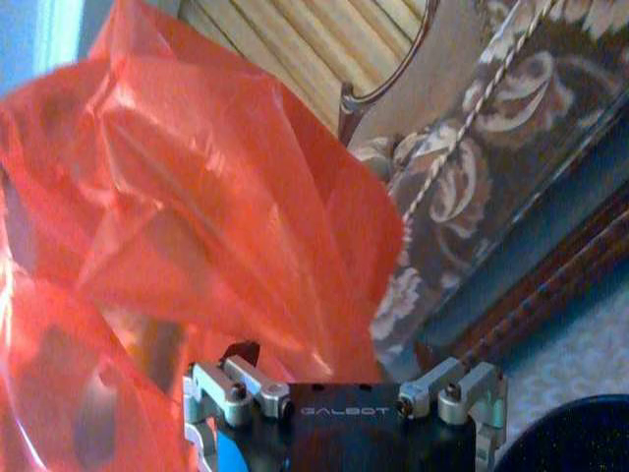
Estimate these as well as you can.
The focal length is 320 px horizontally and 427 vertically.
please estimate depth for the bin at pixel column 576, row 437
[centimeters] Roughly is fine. approximately 31 centimeters
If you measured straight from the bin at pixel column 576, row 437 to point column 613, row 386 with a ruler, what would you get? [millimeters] approximately 386 millimeters
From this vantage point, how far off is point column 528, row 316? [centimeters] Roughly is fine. approximately 71 centimeters
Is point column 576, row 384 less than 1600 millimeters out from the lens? yes
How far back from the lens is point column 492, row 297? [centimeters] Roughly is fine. approximately 74 centimeters
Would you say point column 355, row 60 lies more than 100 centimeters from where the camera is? yes
